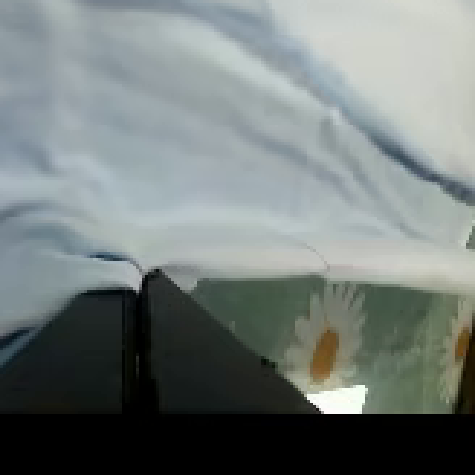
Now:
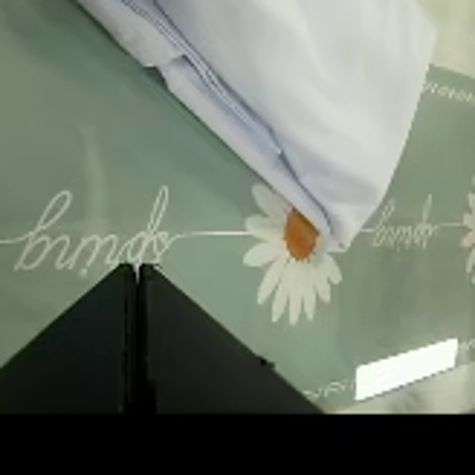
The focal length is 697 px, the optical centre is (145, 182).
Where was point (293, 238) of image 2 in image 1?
[320, 359]
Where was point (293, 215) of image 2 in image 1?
[325, 338]
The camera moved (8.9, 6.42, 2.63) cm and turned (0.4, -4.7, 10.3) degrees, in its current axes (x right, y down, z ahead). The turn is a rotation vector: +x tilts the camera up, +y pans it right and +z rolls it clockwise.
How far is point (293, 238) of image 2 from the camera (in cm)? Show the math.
In image 1: (320, 359)
Lens distortion: small
Corrected for the turn = (320, 359) rotated by (-0.4, 4.7, -10.3) degrees = (413, 329)
Parallax in x = 413 − 293 = 120 px
Pixels from centre = 413 − 145 = 268 px
Depth = (focal length × move right − pixels from centre × move ahead) / parallax = (697 × 8.9 − 268 × 2.63) / 120 = (6203.3 − 704.84) / 120 = 5498.46 / 120 = 45.8 cm
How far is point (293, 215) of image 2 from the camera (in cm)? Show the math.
In image 1: (325, 338)
Lens distortion: small
Corrected for the turn = (325, 338) rotated by (-0.4, 4.7, -10.3) degrees = (414, 306)
Parallax in x = 414 − 293 = 121 px
Pixels from centre = 414 − 145 = 269 px
Depth = (focal length × move right − pixels from centre × move ahead) / parallax = (697 × 8.9 − 269 × 2.63) / 121 = (6203.3 − 707.47) / 121 = 5495.83 / 121 = 45.4 cm
